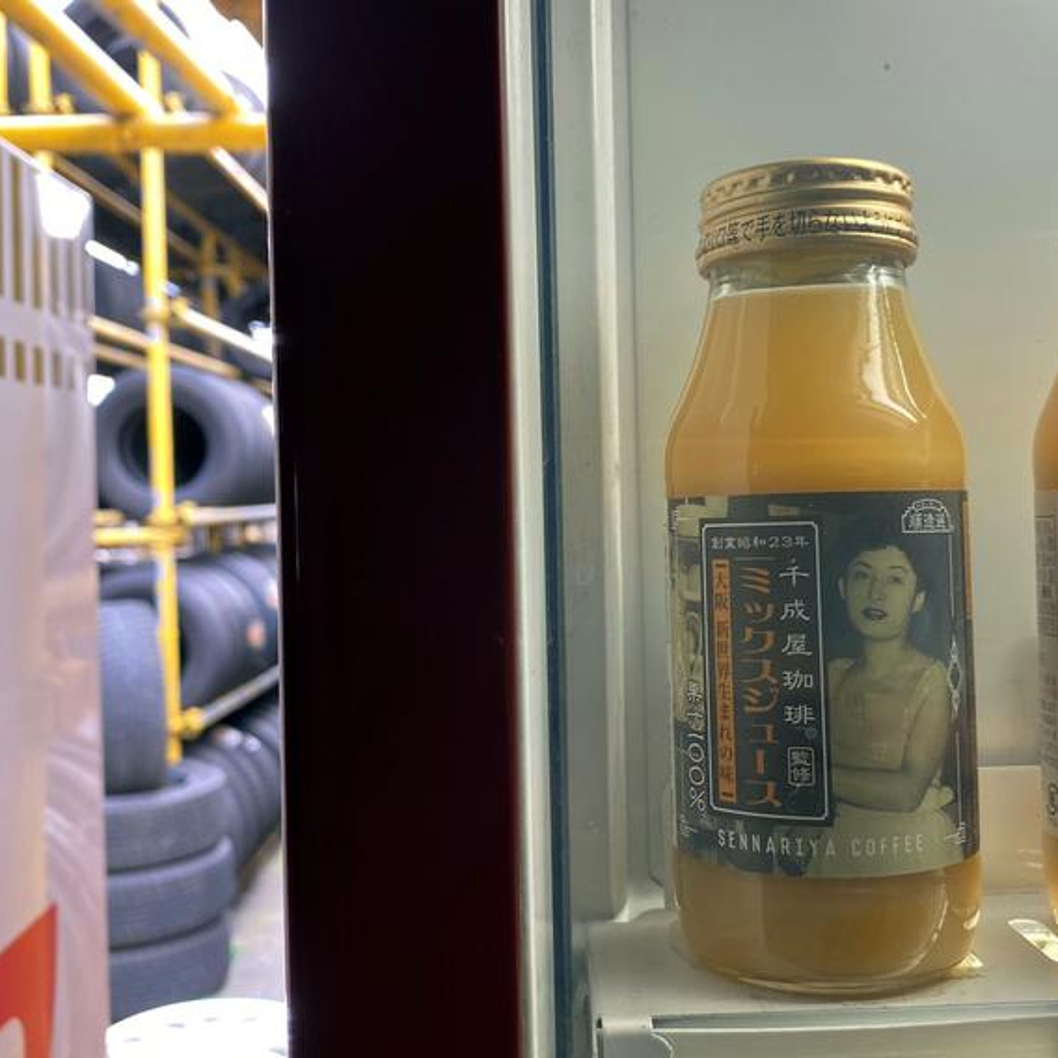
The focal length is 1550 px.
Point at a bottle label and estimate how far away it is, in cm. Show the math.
Position in the image: (822, 682)
Edge pixels: (811, 496), (837, 876)
Span in pixels = sqrt((837 - 811)**2 + (876 - 496)**2) = 381 px
True span ~ 6.4 cm
Depth = focal length * true span / span in pixels = 1550 * 6.4 / 381 = 26.0 cm
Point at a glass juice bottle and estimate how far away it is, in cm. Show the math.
Position in the image: (816, 600)
Edge pixels: (805, 159), (833, 991)
Span in pixels = sqrt((833 - 805)**2 + (991 - 159)**2) = 832 px
True span ~ 14.1 cm
Depth = focal length * true span / span in pixels = 1550 * 14.1 / 832 = 26.3 cm
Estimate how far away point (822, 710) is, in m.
0.26
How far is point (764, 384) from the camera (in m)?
0.27
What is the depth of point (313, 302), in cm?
23.1
